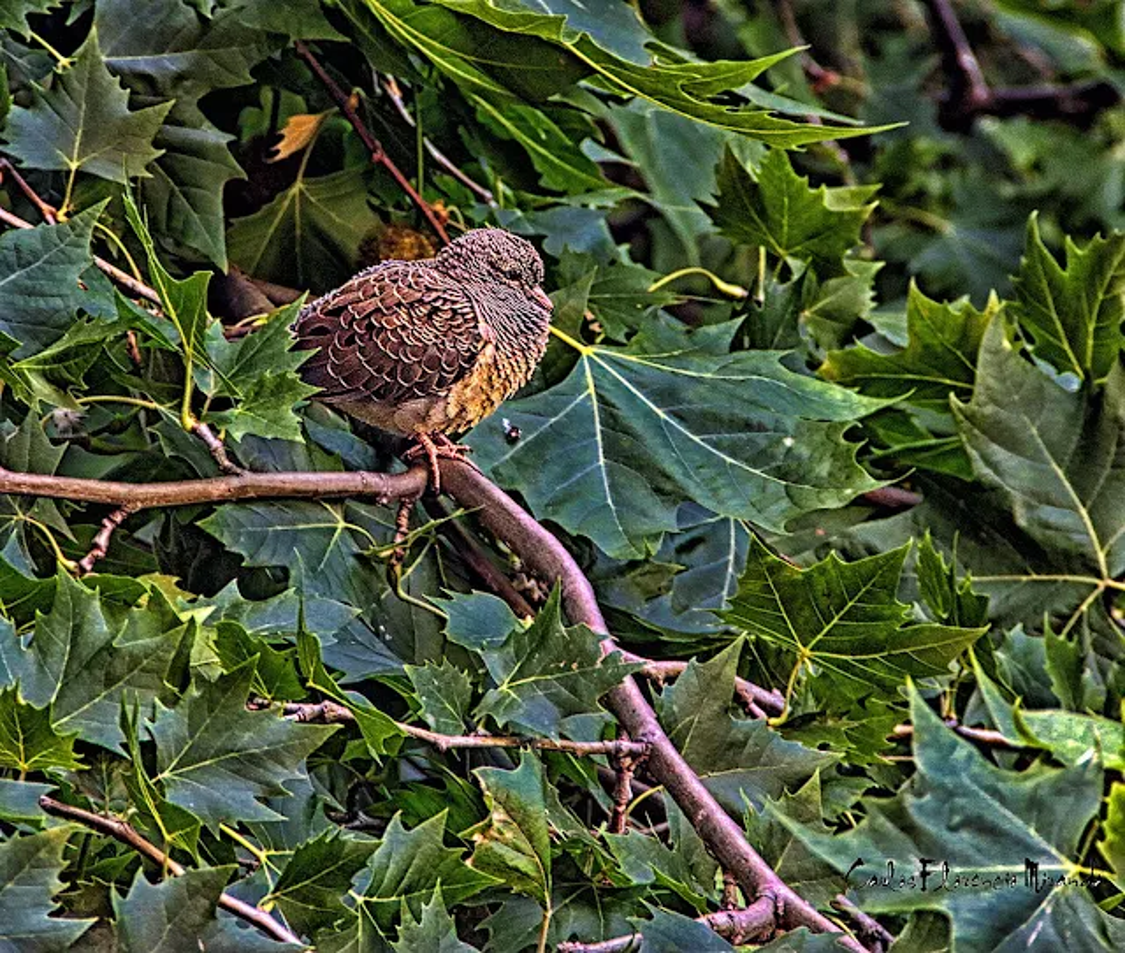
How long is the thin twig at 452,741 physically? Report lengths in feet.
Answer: 0.5 ft.
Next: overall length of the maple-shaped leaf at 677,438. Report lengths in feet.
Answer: I'd guess 0.7 ft.
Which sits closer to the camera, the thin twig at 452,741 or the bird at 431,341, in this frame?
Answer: Should be the thin twig.
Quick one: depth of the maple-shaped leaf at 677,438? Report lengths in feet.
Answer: Close to 4.2 ft.
